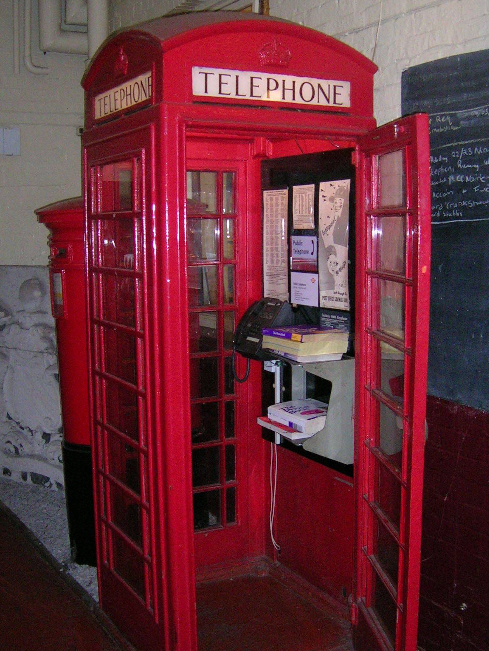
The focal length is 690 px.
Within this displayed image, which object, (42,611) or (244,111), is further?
(42,611)

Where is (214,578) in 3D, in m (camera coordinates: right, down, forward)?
(-0.18, 1.49, 4.06)

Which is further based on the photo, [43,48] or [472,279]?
[43,48]

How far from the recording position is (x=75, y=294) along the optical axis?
4078 mm

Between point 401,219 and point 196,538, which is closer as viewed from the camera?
point 401,219

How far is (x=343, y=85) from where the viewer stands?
3008 millimetres

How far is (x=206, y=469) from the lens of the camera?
13.2 ft

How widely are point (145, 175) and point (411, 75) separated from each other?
4.17ft

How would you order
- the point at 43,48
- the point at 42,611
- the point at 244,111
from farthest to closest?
1. the point at 43,48
2. the point at 42,611
3. the point at 244,111

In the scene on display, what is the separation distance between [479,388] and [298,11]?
230cm

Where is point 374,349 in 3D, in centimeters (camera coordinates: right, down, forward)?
(57, 11, 303)

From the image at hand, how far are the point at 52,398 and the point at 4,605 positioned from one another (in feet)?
6.01

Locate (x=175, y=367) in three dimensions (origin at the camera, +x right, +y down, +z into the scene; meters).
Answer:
(-0.28, 0.17, 2.81)

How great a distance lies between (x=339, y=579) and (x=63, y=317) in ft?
7.08

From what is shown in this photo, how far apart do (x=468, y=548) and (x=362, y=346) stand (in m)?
0.98

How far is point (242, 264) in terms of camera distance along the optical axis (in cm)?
387

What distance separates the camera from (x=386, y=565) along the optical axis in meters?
2.96

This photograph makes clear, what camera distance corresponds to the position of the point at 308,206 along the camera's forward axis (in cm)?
350

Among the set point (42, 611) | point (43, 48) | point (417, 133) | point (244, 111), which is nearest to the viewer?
point (417, 133)

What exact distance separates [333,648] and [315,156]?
242 cm

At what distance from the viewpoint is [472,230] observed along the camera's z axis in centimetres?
282

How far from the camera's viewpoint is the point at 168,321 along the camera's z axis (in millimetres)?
2777

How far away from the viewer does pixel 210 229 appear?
3.82 m
